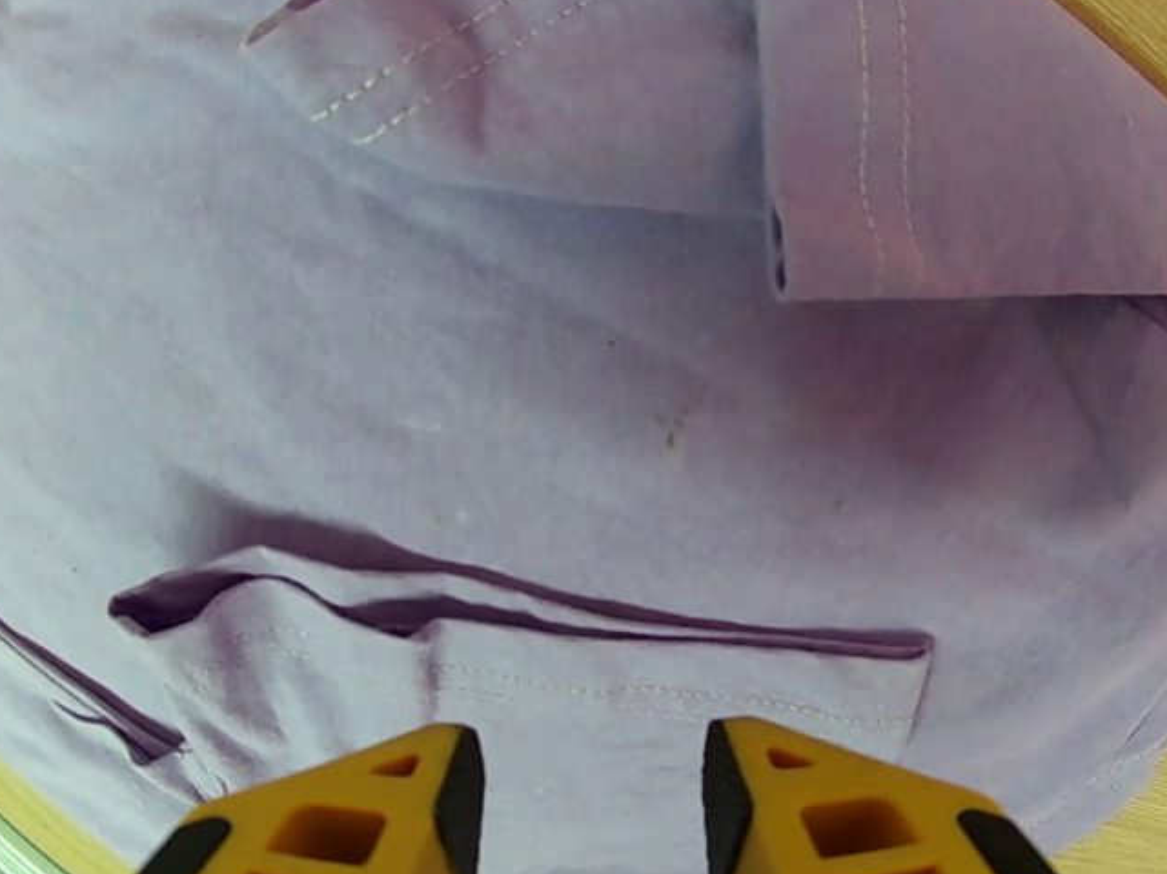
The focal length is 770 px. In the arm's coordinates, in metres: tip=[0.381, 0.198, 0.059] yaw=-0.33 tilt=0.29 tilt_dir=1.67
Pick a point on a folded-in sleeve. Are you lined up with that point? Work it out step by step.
Folded-in sleeve: at (558, 676)
Where the gripper would land: (628, 583)
Error right in the picture ~ -0.013 m
Error up in the picture ~ -0.023 m
Picture right, in the arm's axes = (cos(yaw), sin(yaw)) = (cos(-0.33), sin(-0.33)) = (0.946, -0.324)
Picture up, in the arm's axes = (-sin(yaw), cos(yaw)) = (0.324, 0.946)
Move = error right * picture right + error up * picture up = -0.013 * (0.946, -0.324) + (-0.023) * (0.324, 0.946) = (-0.020, -0.018) m
New position = tip + move = (0.381, 0.198) + (-0.020, -0.018) = (0.361, 0.180) m
Length of the move = sqrt((-0.020)**2 + (-0.018)**2) = 0.027 m
Lined up (within 0.02 m)? 0.027 >= 0.02, so no
